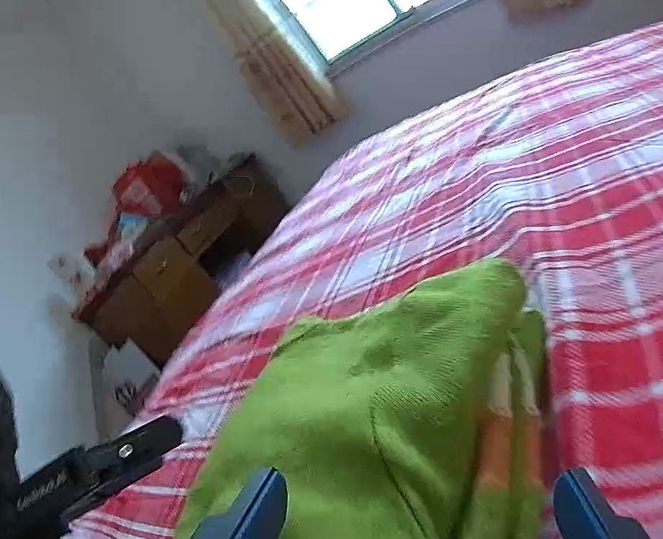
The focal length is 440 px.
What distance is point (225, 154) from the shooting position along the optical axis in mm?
2526

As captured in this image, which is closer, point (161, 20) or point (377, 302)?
point (377, 302)

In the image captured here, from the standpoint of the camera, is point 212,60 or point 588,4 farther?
point 212,60

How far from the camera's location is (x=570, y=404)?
15.9 centimetres

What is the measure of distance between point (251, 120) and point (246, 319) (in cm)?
206.0

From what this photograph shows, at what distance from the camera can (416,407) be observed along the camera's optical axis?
0.517ft

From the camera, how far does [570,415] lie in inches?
6.10

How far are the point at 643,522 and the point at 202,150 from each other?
8.998ft

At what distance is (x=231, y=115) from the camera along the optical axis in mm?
2389

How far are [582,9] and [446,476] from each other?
2086 mm

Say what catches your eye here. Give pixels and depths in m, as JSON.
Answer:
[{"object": "wooden desk", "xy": [177, 272], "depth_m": 1.810}]

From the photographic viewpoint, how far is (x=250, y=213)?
2283 millimetres

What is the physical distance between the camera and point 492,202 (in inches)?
15.14

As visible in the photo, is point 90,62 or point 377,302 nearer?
point 377,302

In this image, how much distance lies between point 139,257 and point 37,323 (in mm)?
655

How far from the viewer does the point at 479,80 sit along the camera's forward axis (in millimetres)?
1867

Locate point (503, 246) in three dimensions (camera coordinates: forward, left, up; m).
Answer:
(0.309, -0.125, 0.019)

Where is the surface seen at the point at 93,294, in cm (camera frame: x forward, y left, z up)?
(171.0, 103.1, -5.6)
